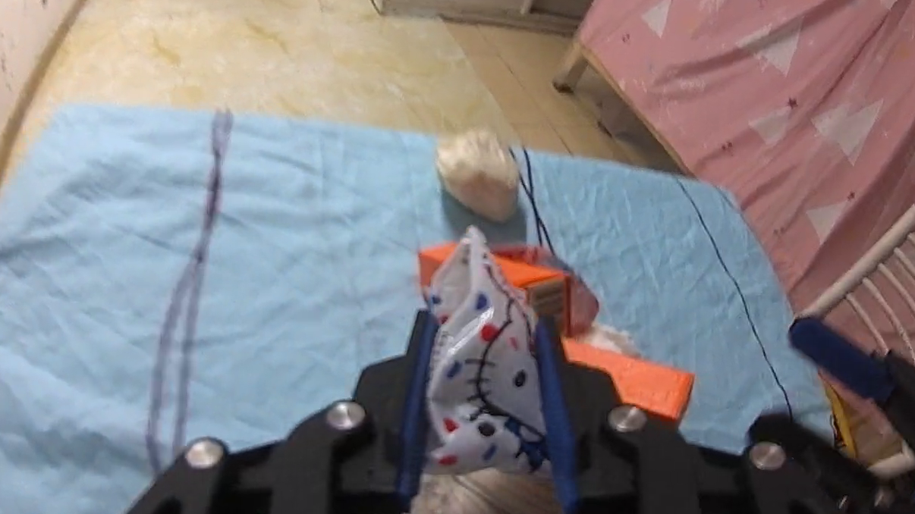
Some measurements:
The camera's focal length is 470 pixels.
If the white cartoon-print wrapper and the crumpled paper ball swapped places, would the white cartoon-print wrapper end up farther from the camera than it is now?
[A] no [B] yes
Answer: B
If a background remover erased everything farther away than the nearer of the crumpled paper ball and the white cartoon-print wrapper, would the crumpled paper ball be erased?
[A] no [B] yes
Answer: B
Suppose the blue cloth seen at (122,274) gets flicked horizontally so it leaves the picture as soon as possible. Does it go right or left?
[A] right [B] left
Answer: B
